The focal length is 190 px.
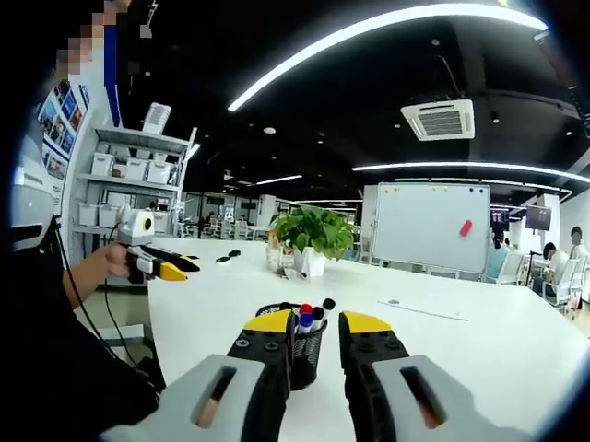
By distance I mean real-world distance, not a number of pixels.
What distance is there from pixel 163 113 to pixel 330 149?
321.6 centimetres

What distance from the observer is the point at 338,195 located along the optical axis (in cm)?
537.8

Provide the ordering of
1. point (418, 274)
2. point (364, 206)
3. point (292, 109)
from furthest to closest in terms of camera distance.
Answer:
point (364, 206) → point (292, 109) → point (418, 274)

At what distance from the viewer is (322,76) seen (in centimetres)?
190.0

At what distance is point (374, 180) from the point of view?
5.118 m

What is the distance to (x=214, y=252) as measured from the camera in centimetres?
105.5

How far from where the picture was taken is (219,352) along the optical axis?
23.4 centimetres

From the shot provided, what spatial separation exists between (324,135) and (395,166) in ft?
5.881

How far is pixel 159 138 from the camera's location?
1634 millimetres

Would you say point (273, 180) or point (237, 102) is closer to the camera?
point (237, 102)

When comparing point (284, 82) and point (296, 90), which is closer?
point (284, 82)

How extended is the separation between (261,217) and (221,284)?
196.49 inches

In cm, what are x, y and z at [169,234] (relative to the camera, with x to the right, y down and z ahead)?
(-166.1, 11.4, 186.9)

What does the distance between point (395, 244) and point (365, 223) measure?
12.269ft

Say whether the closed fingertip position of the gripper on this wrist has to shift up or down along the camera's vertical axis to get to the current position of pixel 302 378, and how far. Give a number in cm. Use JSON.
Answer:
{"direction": "down", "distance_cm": 14.1}

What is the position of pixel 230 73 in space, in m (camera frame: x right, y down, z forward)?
(-1.050, -2.015, 1.828)

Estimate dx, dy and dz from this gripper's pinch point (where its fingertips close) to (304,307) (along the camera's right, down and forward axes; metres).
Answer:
(-0.016, 0.034, 0.069)

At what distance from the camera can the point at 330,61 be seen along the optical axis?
1617mm

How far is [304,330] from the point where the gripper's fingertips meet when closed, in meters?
0.079

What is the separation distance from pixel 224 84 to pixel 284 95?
3.013 ft

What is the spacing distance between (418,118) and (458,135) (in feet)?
2.463

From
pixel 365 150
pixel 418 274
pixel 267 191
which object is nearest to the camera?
pixel 418 274

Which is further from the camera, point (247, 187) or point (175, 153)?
point (247, 187)

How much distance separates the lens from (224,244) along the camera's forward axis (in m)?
1.470

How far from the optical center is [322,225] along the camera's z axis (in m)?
0.764

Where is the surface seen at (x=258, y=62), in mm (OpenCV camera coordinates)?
(-615, -1981, 1681)

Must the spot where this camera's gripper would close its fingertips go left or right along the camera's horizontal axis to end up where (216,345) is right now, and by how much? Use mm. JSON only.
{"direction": "left", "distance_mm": 165}
